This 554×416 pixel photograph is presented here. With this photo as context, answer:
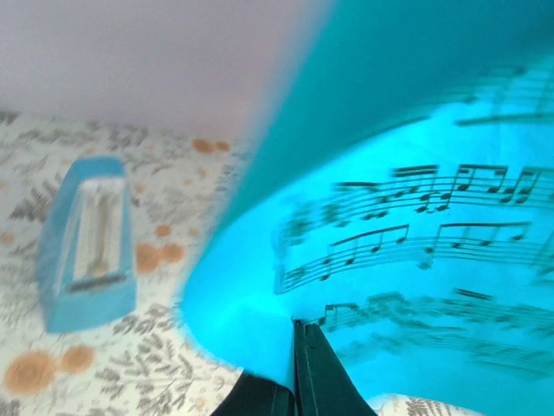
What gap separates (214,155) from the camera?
682mm

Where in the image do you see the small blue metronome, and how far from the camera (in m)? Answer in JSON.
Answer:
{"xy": [90, 242], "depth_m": 0.353}

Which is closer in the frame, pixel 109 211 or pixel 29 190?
pixel 109 211

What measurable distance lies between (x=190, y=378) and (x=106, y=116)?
0.434 metres

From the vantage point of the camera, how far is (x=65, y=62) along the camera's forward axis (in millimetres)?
533

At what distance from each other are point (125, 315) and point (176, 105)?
0.363 meters

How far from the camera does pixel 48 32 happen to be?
496mm

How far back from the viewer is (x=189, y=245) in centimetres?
54.1

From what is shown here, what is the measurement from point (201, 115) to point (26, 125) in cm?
26.6

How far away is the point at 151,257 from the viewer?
1.654ft

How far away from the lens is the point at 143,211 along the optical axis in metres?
0.545

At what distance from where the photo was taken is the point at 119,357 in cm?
41.3

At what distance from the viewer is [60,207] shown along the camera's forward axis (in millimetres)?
363

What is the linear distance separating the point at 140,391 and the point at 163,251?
0.179 metres

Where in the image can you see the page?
(456, 216)

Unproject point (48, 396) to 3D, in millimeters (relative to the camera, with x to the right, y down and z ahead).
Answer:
(-221, 182, 366)

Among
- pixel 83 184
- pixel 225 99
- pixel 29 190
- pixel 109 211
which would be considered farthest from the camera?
pixel 225 99

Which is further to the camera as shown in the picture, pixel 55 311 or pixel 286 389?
pixel 55 311

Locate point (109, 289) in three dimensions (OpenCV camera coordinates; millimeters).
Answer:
(-174, 84, 394)
